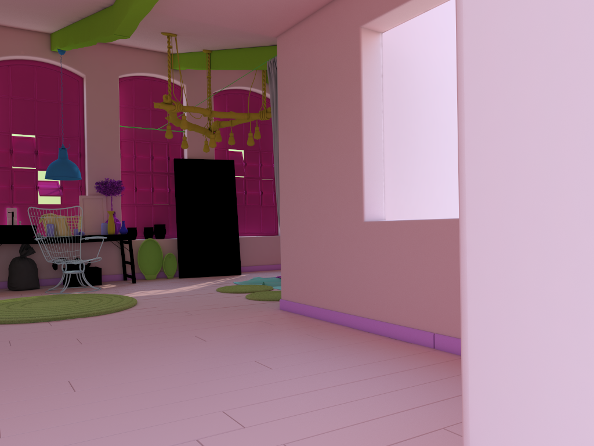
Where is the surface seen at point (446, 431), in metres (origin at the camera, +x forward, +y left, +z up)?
(2.22, -0.65, -0.87)

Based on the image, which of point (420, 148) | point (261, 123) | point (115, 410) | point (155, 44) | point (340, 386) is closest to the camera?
point (115, 410)

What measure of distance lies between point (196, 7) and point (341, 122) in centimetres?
173

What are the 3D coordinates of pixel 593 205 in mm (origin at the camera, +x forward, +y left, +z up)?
(558, -321, 26)

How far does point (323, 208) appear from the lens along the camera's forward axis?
4.84m

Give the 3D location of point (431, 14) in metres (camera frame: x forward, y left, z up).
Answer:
(4.90, -1.28, 2.04)

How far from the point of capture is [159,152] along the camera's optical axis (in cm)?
962

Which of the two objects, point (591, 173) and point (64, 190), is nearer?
point (591, 173)

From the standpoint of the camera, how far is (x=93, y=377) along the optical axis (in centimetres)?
312

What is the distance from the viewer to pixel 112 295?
21.5 feet

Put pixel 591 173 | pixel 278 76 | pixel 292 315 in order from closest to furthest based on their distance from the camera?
pixel 591 173 < pixel 292 315 < pixel 278 76

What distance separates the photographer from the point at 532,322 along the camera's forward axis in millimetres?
621

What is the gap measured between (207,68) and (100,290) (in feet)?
12.2

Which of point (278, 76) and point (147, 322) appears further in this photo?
point (278, 76)

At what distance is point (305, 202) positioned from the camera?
16.7 feet

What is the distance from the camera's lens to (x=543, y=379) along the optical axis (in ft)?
2.00

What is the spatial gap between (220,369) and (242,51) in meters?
5.01

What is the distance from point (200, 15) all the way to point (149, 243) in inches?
202

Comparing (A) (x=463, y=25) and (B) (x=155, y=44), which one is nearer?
(A) (x=463, y=25)

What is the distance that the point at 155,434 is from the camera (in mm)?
2231

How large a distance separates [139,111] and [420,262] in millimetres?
7209

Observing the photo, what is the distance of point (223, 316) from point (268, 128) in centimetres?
640

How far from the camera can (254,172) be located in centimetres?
1068
